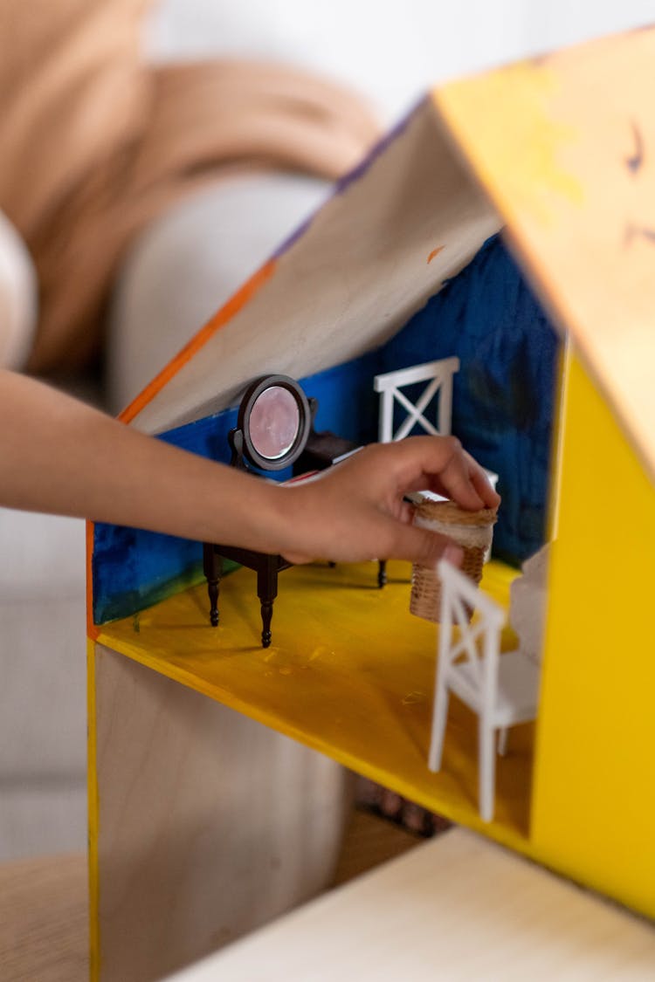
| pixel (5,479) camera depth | 86 centimetres |
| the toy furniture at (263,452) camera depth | 97 centimetres |
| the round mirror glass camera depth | 97 centimetres |
